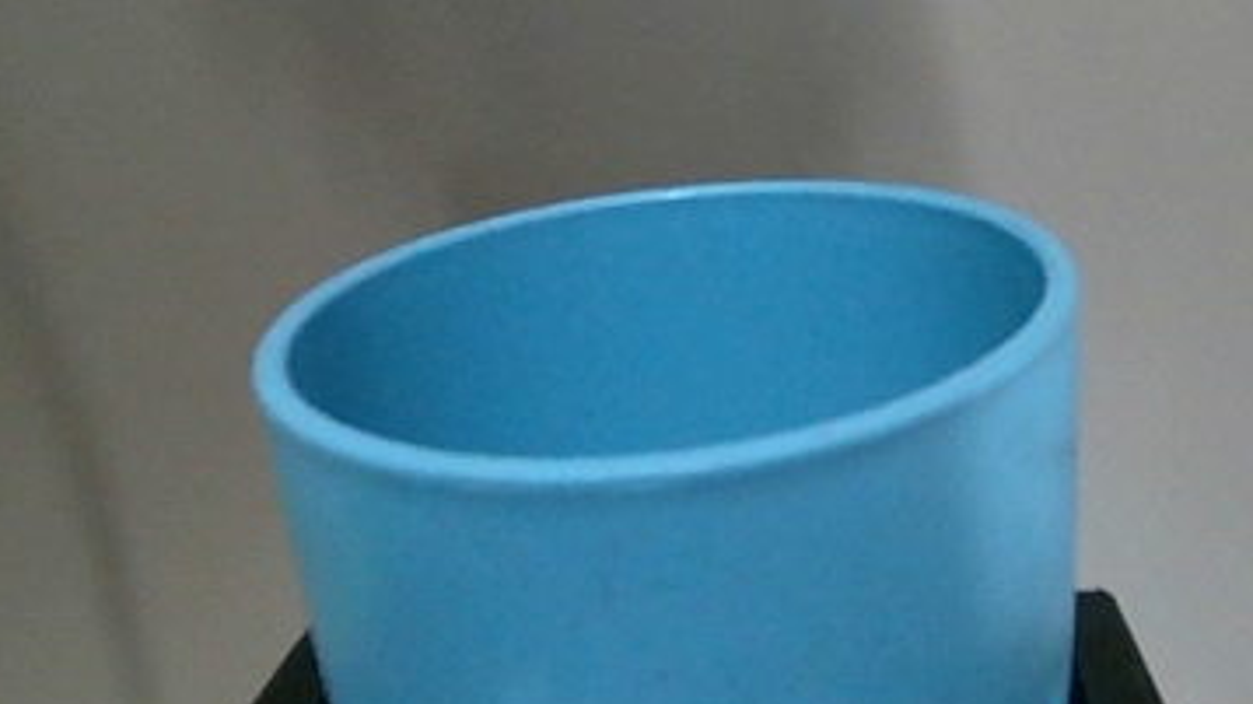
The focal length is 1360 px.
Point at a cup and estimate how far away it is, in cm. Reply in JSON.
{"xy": [680, 488], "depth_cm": 10.4}
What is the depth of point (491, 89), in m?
0.27
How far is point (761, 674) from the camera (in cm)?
10.9
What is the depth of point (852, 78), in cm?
26.8
